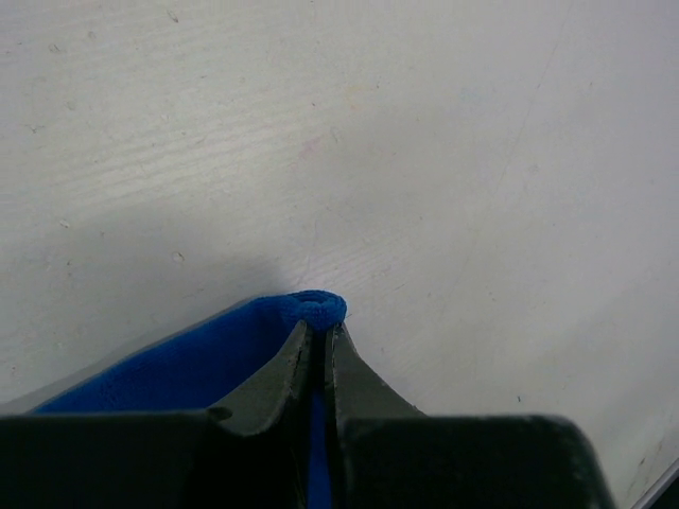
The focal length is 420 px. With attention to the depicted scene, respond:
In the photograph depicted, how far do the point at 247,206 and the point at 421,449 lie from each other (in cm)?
16.0

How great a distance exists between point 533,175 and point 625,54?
120 millimetres

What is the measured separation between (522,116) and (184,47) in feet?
0.615

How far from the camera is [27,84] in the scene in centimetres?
14.2

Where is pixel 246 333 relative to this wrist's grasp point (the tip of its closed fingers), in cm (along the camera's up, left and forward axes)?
(-0.7, 3.3, 2.1)

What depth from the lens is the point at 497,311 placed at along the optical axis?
0.250 meters

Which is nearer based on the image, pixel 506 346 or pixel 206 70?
pixel 206 70

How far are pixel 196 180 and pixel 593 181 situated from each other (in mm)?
254

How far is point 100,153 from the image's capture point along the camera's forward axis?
15.4 centimetres

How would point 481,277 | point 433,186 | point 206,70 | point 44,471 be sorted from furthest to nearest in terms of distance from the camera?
point 481,277 > point 433,186 > point 206,70 > point 44,471

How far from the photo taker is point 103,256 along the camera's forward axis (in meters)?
0.157

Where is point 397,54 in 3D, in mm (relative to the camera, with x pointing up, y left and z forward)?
(101, -25, 204)

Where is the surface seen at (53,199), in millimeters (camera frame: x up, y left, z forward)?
(21, 107, 149)

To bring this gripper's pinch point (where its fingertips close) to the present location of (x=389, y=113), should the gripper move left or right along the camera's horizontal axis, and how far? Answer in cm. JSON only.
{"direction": "right", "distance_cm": 3.0}

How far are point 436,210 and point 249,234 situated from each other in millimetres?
102

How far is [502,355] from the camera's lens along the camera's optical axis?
25.6 cm

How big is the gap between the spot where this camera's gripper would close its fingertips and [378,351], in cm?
7.6

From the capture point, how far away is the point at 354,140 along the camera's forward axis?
0.651ft

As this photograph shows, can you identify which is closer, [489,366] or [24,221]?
[24,221]

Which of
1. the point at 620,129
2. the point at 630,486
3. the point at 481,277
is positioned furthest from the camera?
the point at 630,486

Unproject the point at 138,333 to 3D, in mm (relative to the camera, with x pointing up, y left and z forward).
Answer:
(-30, 84, 165)

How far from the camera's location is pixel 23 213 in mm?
145

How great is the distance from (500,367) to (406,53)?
0.189 metres

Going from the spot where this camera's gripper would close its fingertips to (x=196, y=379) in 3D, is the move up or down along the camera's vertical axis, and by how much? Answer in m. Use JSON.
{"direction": "down", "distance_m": 0.025}

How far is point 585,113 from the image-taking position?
267mm

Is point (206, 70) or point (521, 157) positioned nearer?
point (206, 70)

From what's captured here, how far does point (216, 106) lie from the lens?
0.170 m
